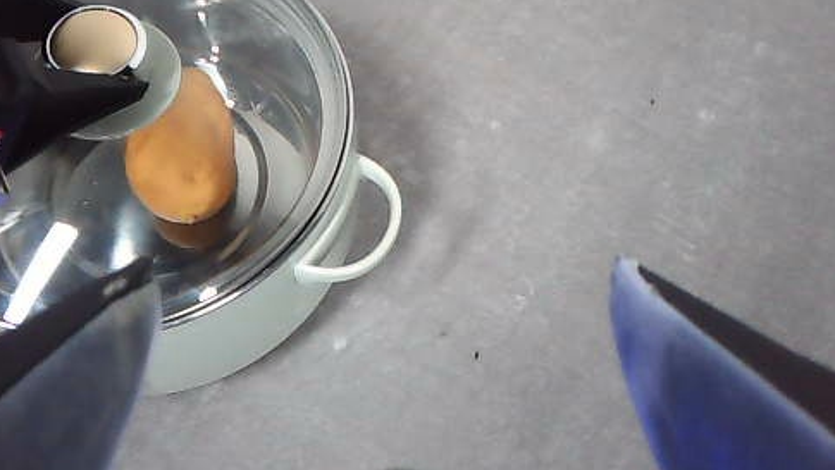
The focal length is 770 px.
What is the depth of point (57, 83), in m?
0.320
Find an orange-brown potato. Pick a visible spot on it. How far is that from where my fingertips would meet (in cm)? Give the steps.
Where the fingertips would meet: pixel (386, 276), depth: about 13.4 cm
Orange-brown potato: pixel (181, 155), depth: about 42.7 cm
Forward = object depth - fingertip depth = 42.7 - 13.4 = 29.3 cm
Right of the fingertips: about -11.3 cm
Down from the fingertips: about -1.0 cm
Straight-line distance = sqrt(forward^2 + right^2 + down^2) = sqrt(29.3^2 + (-11.3)^2 + (-1.0)^2) = 31.4 cm
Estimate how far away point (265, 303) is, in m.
0.390
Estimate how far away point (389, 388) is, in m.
0.475
